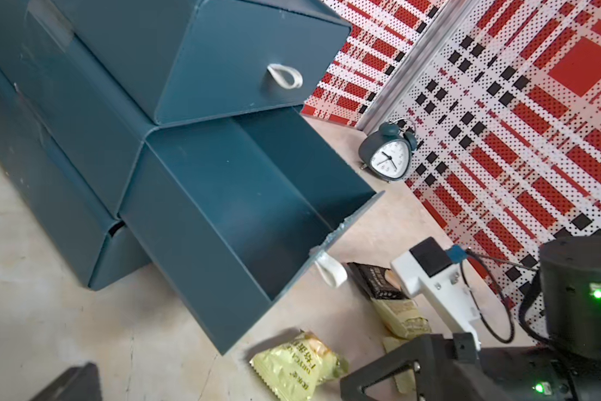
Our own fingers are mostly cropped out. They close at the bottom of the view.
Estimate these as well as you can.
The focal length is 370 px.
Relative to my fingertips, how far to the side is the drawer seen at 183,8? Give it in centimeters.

Left 3.8 cm.

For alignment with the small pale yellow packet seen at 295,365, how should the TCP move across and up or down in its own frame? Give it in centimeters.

Right 2.4 cm / down 17.6 cm.

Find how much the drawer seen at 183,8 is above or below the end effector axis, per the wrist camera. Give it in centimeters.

Up 7.6 cm.

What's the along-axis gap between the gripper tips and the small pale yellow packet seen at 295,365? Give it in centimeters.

14.0 cm.

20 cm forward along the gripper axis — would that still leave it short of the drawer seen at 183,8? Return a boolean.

False

